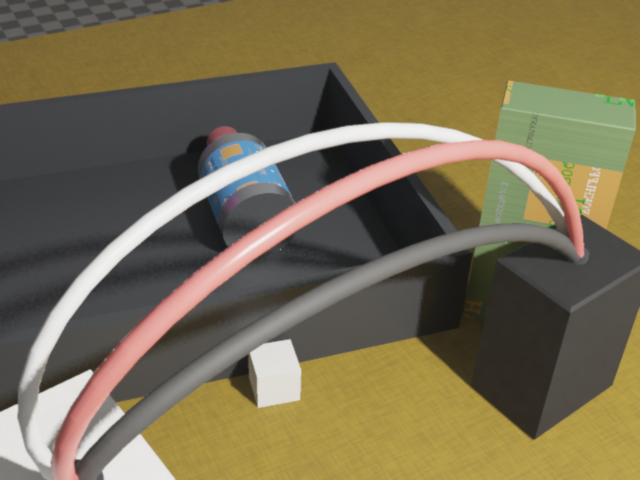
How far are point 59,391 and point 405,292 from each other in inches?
11.57

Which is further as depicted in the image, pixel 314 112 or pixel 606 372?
pixel 314 112

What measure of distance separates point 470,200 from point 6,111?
418 mm

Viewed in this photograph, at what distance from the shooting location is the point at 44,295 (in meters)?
0.71

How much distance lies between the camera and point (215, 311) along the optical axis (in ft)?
1.99

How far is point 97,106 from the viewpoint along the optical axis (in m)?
0.81

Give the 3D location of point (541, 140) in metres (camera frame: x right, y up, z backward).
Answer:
(0.146, 0.066, -0.598)

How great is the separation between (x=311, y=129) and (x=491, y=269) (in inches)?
11.62

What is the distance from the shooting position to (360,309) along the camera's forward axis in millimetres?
651

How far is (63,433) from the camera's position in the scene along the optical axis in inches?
12.70

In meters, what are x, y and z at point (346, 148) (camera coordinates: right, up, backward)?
(0.025, 0.086, -0.857)

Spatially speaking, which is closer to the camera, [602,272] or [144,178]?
[602,272]

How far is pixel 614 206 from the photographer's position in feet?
2.73

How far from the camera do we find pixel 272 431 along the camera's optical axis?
0.61 m

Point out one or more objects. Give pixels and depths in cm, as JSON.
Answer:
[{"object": "cube", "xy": [274, 373], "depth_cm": 61.5}]

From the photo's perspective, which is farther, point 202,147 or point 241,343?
point 202,147

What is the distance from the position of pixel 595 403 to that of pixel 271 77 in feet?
1.36

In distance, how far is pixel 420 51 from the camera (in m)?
1.06
